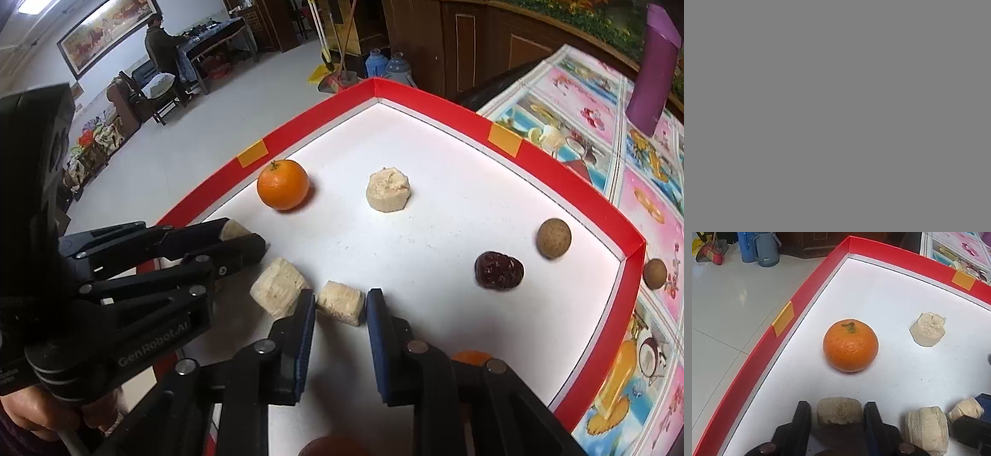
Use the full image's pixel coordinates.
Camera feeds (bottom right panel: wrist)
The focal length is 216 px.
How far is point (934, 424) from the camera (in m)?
0.103
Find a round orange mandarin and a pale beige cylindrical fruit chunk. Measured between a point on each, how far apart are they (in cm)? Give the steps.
Round orange mandarin: at (850, 345), depth ≈ 12.7 cm
Pale beige cylindrical fruit chunk: at (839, 411), depth ≈ 10.9 cm
Gap across the image ≈ 3.5 cm
Depth gap = 12.7 − 10.9 = 1.8 cm
Straight-line distance = √(gap across the image² + depth gap²) = √(3.5² + 1.8²) = 3.9 cm
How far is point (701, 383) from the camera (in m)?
0.905
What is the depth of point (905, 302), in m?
0.191
